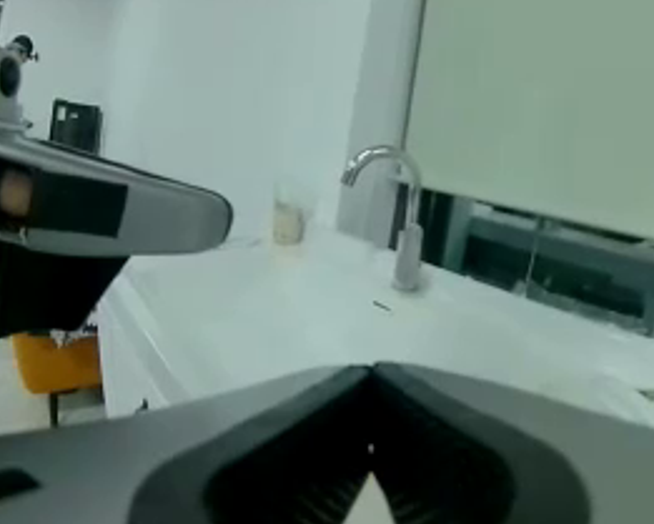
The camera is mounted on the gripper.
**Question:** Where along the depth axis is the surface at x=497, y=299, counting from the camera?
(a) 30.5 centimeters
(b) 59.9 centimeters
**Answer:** (b)

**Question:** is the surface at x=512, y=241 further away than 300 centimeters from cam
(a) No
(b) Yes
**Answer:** (a)

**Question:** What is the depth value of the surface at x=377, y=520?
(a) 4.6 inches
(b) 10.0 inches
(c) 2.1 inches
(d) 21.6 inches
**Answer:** (b)

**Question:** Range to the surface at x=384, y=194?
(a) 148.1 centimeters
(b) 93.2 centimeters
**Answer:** (b)

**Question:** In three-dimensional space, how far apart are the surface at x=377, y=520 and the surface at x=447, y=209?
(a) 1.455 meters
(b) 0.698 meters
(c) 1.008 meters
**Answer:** (c)

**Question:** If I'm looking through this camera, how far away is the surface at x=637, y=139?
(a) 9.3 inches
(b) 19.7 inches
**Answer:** (b)

